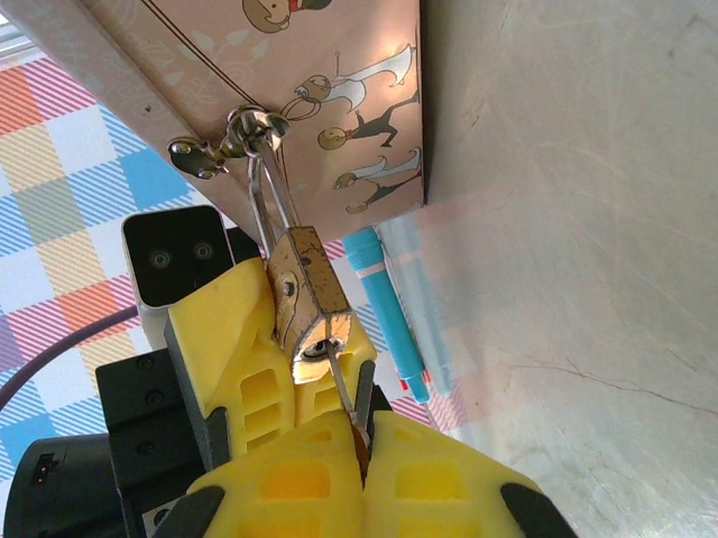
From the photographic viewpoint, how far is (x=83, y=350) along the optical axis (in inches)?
28.17

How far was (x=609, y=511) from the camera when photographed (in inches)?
5.22

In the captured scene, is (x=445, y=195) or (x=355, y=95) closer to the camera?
(x=355, y=95)

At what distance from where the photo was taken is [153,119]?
12.0 centimetres

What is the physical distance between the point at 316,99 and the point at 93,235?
69.2 cm

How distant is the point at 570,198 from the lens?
0.10 metres

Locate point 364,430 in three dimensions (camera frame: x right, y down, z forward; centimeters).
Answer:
(0.2, 2.9, 8.1)

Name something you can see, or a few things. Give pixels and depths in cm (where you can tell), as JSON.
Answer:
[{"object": "light blue pen", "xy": [387, 313], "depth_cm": 52.2}, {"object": "brass padlock", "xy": [304, 295], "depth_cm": 10.2}, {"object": "thin dark key", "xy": [347, 393]}]

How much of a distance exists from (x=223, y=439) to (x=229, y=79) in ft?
0.32

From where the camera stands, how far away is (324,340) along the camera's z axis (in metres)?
0.10

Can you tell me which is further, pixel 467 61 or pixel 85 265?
pixel 85 265

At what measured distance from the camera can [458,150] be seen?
0.16 metres

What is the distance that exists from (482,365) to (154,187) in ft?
2.07

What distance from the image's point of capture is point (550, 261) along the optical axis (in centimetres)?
11.7

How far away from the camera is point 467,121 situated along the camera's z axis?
14.1 centimetres

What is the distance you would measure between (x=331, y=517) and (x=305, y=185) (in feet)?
0.45

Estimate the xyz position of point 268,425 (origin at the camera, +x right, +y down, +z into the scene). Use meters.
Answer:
(-0.023, 0.042, 0.119)

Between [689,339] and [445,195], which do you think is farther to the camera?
[445,195]
